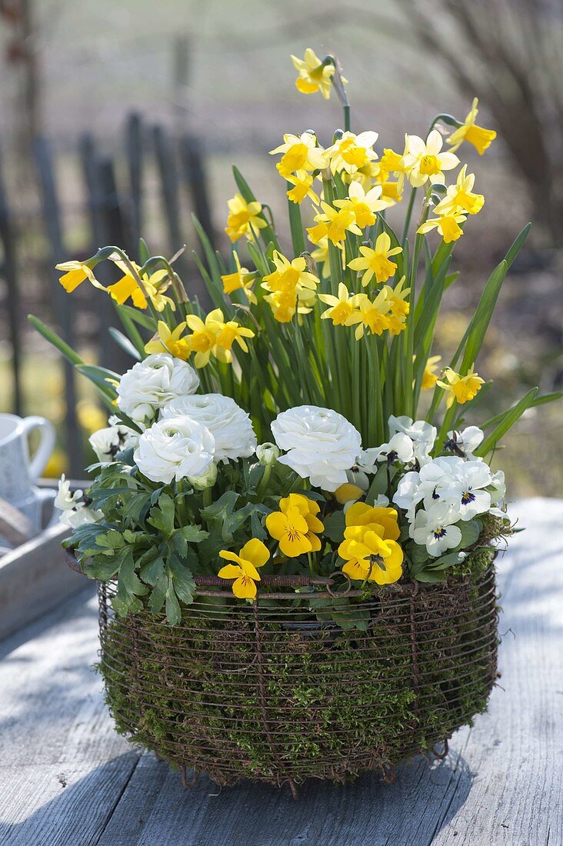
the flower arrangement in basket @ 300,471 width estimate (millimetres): 273
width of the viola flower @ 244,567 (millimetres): 27
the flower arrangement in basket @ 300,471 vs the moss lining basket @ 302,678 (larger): flower arrangement in basket
